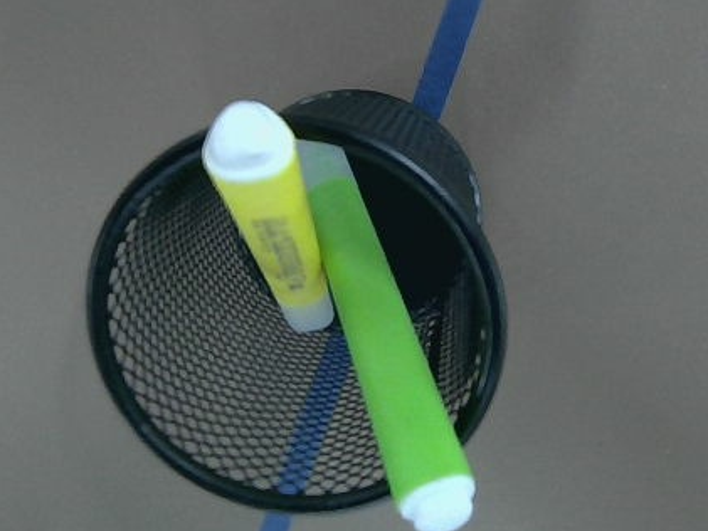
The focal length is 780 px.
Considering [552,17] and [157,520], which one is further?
[157,520]

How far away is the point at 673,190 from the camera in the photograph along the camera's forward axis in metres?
0.239

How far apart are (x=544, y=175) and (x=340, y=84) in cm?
7.0

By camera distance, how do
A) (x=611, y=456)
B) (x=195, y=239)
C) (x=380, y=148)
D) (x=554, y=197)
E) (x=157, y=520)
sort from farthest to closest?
(x=157, y=520) → (x=611, y=456) → (x=554, y=197) → (x=195, y=239) → (x=380, y=148)

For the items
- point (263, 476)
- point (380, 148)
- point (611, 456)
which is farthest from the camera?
point (611, 456)

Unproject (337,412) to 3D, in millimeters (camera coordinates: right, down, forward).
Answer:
(-5, 41, 218)

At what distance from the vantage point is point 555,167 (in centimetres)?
24.2

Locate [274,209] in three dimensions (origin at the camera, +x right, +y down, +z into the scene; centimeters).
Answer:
(-1.5, -1.1, 14.7)

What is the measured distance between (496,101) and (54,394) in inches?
7.51

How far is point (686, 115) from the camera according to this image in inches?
9.11

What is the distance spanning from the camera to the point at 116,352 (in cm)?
17.8

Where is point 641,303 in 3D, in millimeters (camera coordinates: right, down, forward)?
(94, 12, 252)

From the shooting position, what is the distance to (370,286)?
6.60 inches

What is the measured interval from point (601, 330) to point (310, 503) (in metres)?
0.125

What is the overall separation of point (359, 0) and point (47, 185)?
12.2 cm

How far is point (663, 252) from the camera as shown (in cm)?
24.5

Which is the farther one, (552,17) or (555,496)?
(555,496)

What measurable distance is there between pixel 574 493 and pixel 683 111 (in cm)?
13.7

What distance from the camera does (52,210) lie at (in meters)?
0.269

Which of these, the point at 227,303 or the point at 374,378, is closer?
the point at 374,378

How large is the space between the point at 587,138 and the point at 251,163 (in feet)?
0.455

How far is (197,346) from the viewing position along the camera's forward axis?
0.210 m

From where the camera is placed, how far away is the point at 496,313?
0.527ft
